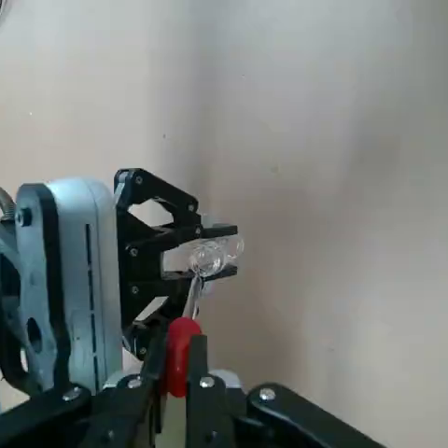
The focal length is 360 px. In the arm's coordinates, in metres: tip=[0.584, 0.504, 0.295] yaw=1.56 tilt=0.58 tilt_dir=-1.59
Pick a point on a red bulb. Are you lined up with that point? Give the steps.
Red bulb: at (178, 347)
Going straight down, the gripper lands at: (339, 250)
Gap right in the image ≈ 0.007 m (measured in the arm's xy plane; from this camera angle, the point appears left of the landing spot)
Gap up in the image ≈ 0.008 m (measured in the arm's xy plane; from this camera angle, the point appears below the landing spot)
Image right, in the arm's axes = (cos(yaw), sin(yaw)) = (cos(1.56), sin(1.56)) = (0.011, 1.000)
Image up, in the arm's axes = (-sin(yaw), cos(yaw)) = (-1.000, 0.011)
Move = gap right · image right + gap up · image up = 0.007 · (0.011, 1.000) + 0.008 · (-1.000, 0.011) = (-0.008, 0.007) m
Goal = tip + move = (0.584, 0.504) + (-0.008, 0.007) = (0.576, 0.511) m
Length of the move = √((-0.008)² + 0.007²) = 0.011 m
Lined up (within 0.02 m)? 0.011 < 0.02, so yes
